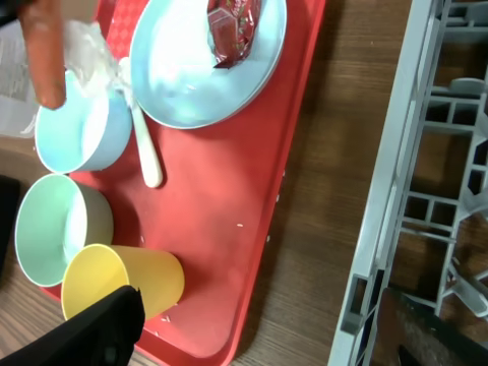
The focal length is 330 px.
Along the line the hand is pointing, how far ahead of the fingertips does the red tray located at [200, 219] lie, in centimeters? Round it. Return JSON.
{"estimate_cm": 21}
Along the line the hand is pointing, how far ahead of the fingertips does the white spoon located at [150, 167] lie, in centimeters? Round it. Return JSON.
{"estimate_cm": 25}
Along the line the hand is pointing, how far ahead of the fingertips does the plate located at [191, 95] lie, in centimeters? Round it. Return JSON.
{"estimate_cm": 28}
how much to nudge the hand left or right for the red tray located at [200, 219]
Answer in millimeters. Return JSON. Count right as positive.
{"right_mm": -56}
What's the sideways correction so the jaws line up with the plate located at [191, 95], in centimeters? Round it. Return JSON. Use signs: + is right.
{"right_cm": -7}
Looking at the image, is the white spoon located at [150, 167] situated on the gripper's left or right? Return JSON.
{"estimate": "left"}
